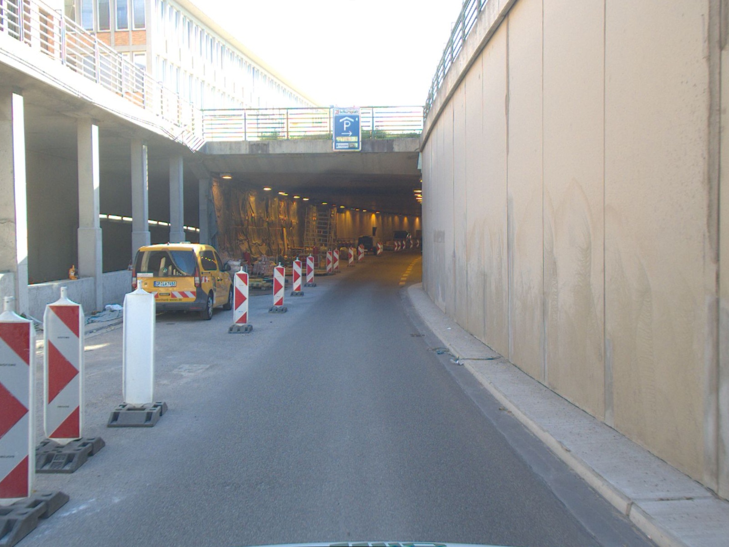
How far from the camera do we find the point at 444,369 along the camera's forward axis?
10668mm

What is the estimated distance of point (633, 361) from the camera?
20.2 feet

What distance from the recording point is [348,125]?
28.1 m

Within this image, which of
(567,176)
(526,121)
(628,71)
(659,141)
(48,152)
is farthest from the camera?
(48,152)

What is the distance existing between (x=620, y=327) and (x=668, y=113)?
1855mm

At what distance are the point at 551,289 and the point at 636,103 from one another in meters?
2.96

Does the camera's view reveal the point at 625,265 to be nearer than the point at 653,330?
No

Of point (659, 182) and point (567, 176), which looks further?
point (567, 176)

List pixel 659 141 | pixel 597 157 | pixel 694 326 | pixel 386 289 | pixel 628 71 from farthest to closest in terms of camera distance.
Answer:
pixel 386 289
pixel 597 157
pixel 628 71
pixel 659 141
pixel 694 326

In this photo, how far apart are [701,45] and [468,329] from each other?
10432 millimetres

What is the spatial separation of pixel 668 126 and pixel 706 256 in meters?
1.03

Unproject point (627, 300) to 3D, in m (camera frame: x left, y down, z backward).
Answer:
(-2.21, 0.21, -6.24)

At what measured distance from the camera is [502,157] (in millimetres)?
11052

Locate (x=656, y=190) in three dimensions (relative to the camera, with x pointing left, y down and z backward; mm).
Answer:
(-2220, -602, -5647)

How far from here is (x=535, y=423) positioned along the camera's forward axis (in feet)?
23.4

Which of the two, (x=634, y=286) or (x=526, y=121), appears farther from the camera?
(x=526, y=121)

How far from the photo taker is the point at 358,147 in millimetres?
28098

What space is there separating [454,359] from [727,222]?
22.5 ft

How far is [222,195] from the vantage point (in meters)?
32.7

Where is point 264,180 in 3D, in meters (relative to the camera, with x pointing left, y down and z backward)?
(4.78, -4.26, -35.20)

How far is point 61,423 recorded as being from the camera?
530cm

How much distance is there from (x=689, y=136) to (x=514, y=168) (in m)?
5.21

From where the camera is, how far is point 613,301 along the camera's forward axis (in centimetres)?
658
